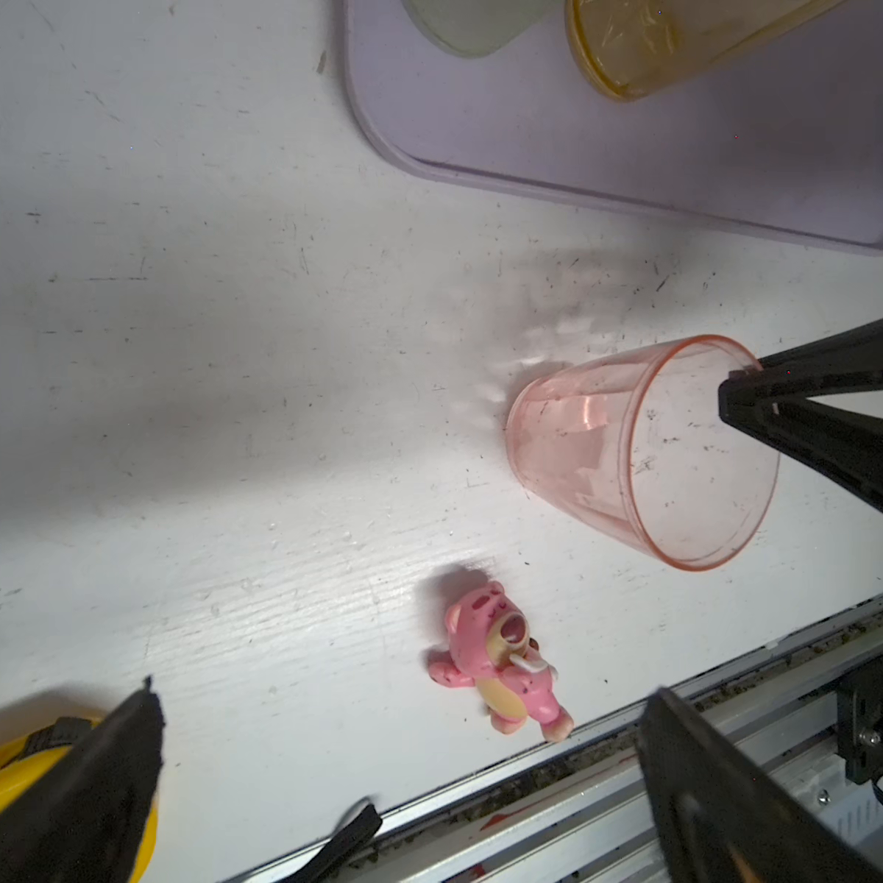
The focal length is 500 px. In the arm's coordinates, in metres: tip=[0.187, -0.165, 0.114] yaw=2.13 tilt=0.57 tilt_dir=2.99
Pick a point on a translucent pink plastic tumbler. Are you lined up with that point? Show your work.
Translucent pink plastic tumbler: at (625, 449)
Going straight down, the gripper lands at: (286, 558)
Offset right in the picture ≈ 0.088 m
Offset up in the picture ≈ 0.043 m
Picture right, in the arm's axes = (cos(yaw), sin(yaw)) = (cos(2.13), sin(2.13)) = (-0.531, 0.848)
Picture up, in the arm's axes = (-sin(yaw), cos(yaw)) = (-0.848, -0.531)
Move = offset right * picture right + offset up * picture up = 0.088 * (-0.531, 0.848) + 0.043 * (-0.848, -0.531) = (-0.083, 0.052) m
Goal = tip + move = (0.187, -0.165) + (-0.083, 0.052) = (0.104, -0.113) m
Distance to move = sqrt((-0.083)^2 + 0.052^2) = 0.098 m
Lined up (within 0.02 m)? 0.098 >= 0.02, so no
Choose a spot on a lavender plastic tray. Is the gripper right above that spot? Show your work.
Lavender plastic tray: at (777, 149)
Going straight down, the gripper lands at: (286, 558)
Offset right in the picture ≈ 0.273 m
Offset up in the picture ≈ 0.190 m
Picture right, in the arm's axes = (cos(yaw), sin(yaw)) = (cos(2.13), sin(2.13)) = (-0.531, 0.848)
Picture up, in the arm's axes = (-sin(yaw), cos(yaw)) = (-0.848, -0.531)
Move = offset right * picture right + offset up * picture up = 0.273 * (-0.531, 0.848) + 0.190 * (-0.848, -0.531) = (-0.306, 0.131) m
Goal = tip + move = (0.187, -0.165) + (-0.306, 0.131) = (-0.119, -0.034) m
Distance to move = sqrt((-0.306)^2 + 0.131^2) = 0.333 m
Lined up (within 0.02 m)? 0.333 >= 0.02, so no
